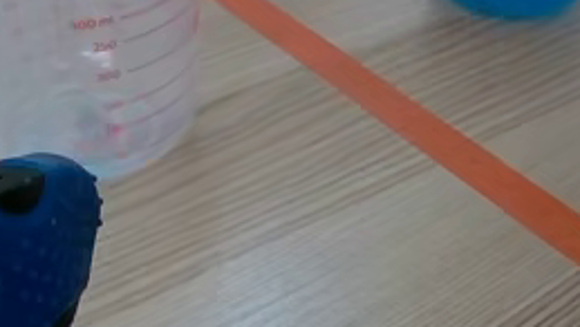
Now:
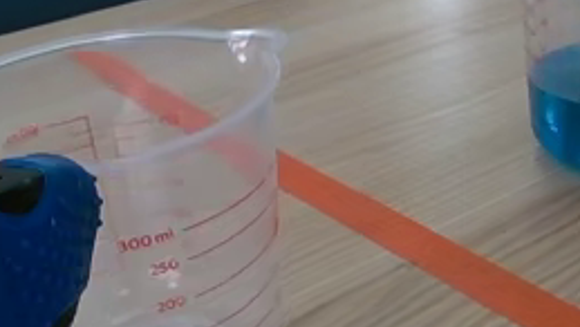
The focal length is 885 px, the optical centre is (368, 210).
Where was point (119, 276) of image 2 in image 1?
[63, 53]
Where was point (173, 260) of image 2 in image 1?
[110, 42]
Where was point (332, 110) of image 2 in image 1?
out of view
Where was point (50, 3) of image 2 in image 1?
out of view
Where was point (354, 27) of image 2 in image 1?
out of view
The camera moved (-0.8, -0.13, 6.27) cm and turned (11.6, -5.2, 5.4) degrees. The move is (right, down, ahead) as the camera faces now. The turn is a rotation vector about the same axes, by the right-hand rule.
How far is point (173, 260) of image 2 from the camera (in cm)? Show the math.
Match in image 1: (110, 42)
Lens distortion: small
Corrected for the turn = (110, 42) rotated by (-11.6, 5.2, -5.4) degrees = (193, 245)
Parallax in x = 193 − 173 = 20 px
Pixels from centre = 193 − 368 = -175 px
Depth = (focal length × move right − pixels from centre × move ahead) ÷ parallax = (885 × (-0.8) − (-175) × 6.27) ÷ 20 = (-708 − (-1097.25)) ÷ 20 = 389.25 ÷ 20 = 19.5 cm
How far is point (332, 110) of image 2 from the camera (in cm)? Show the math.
Match in image 1: out of view, so can't triangulate
Estimated depth ≈ 42.6 cm
